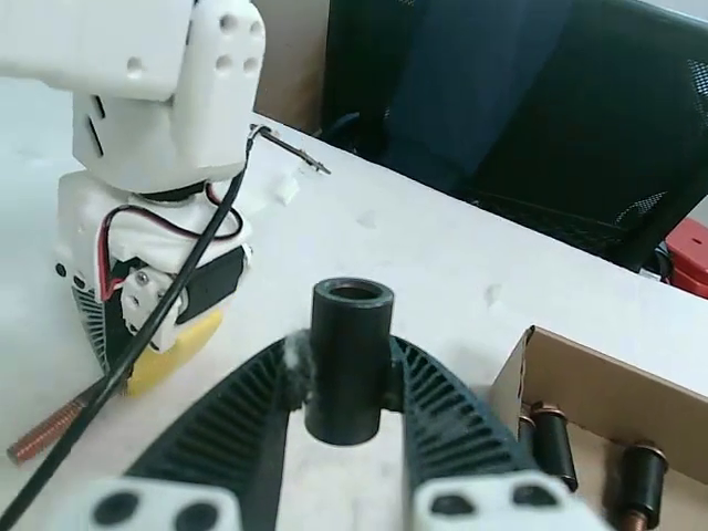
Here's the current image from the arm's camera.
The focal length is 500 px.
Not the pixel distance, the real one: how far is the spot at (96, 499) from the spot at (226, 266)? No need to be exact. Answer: 14 centimeters
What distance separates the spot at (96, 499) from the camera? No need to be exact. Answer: 7 centimeters
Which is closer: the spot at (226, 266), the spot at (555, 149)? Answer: the spot at (226, 266)
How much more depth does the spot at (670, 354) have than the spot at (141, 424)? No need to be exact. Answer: 15 centimeters
